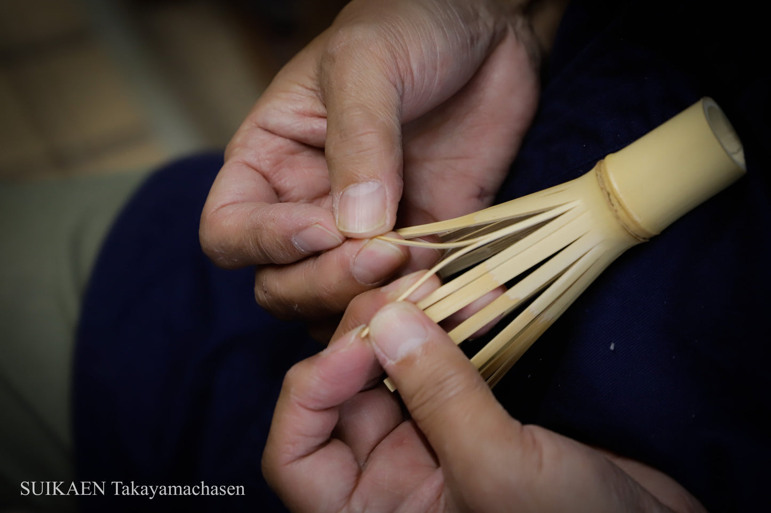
Input: What's the as-the-crow-flies distance from the bamboo tine at x=506, y=270 to pixel x=637, y=215? Give it in mm. No need to be exact.
Output: 36
Input: Distance, the bamboo whisk at x=572, y=230 to pixel x=678, y=151? Give it in mm. No need to be exact.
Output: 32
Input: Depth to the bamboo whisk at x=572, y=230, please. Give it in mm. No need to be exact.
Output: 169
Input: In this image, is pixel x=600, y=367 over 70 mm away from the camera? (Y/N)
Output: Y
